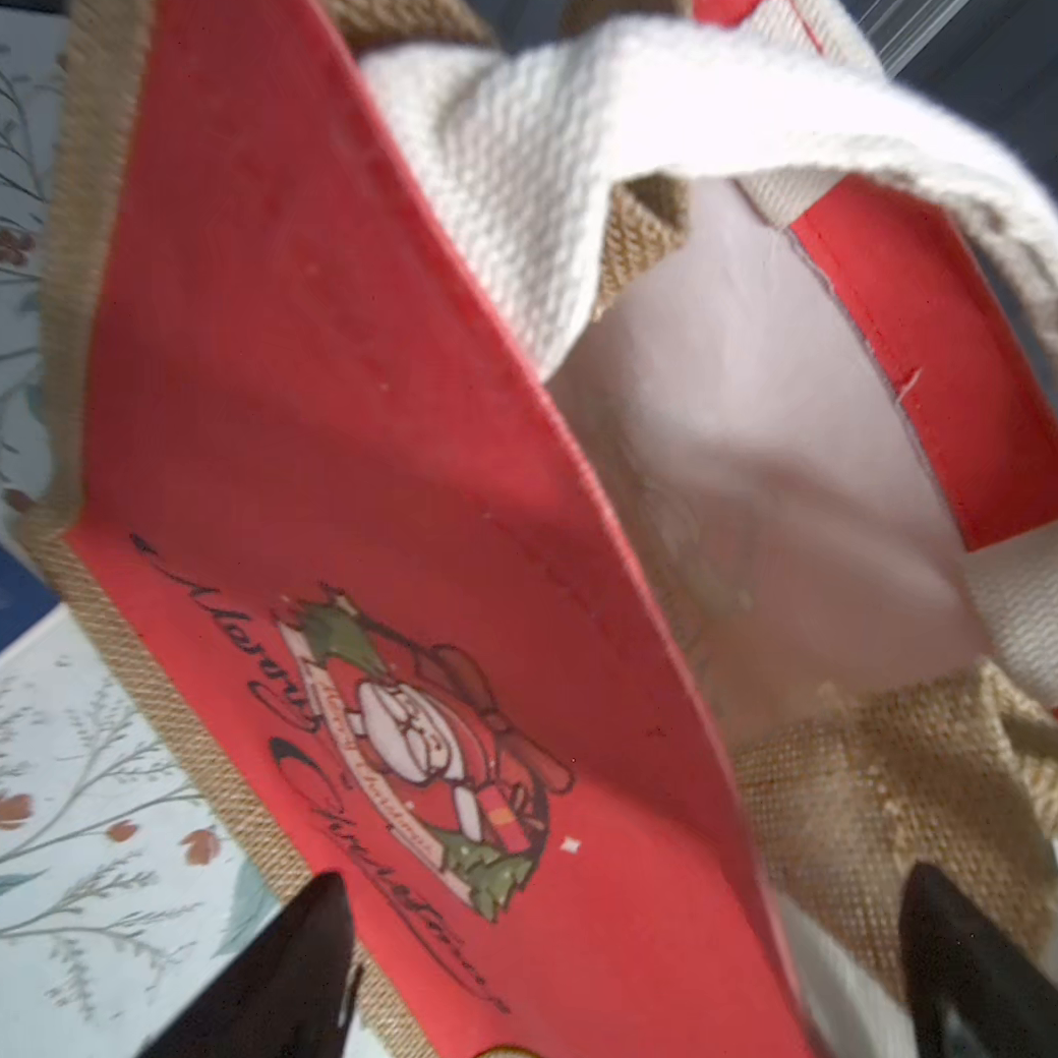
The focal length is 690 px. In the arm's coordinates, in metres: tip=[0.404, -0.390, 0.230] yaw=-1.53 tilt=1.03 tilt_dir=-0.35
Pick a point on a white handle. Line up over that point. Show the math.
White handle: at (703, 113)
Going straight down, the gripper lands at: (322, 879)
Error right in the picture ~ -0.021 m, after correcting for the viewing angle (in raw pixels, the point is right of the landing spot)
Error up in the picture ~ 0.079 m
Picture right, in the arm's axes = (cos(yaw), sin(yaw)) = (cos(-1.53), sin(-1.53)) = (0.041, -0.999)
Picture up, in the arm's axes = (-sin(yaw), cos(yaw)) = (0.999, 0.041)
Move = error right * picture right + error up * picture up = -0.021 * (0.041, -0.999) + 0.079 * (0.999, 0.041) = (0.078, 0.024) m
Goal = tip + move = (0.404, -0.390) + (0.078, 0.024) = (0.482, -0.366) m
Distance to move = sqrt(0.078**2 + 0.024**2) = 0.082 m
Lined up before the move (within 0.02 m)? 0.082 >= 0.02, so no
